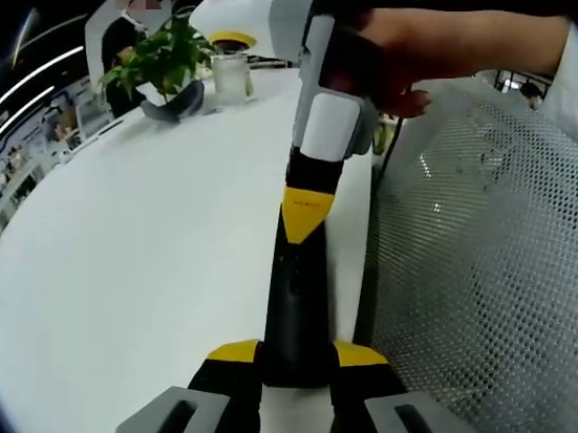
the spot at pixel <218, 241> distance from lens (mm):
186
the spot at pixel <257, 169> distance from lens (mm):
267
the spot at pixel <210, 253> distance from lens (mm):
177
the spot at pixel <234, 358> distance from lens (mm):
76
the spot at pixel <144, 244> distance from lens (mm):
187
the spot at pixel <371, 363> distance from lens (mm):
78
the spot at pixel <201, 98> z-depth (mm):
480
